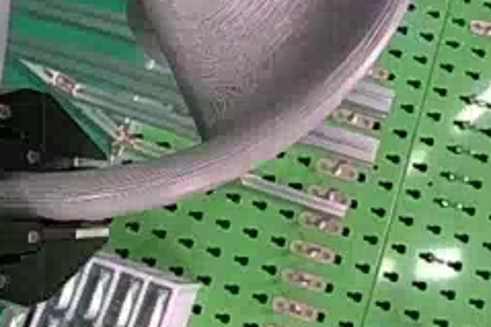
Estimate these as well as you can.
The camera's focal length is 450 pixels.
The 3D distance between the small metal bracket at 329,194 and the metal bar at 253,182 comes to 13 cm.
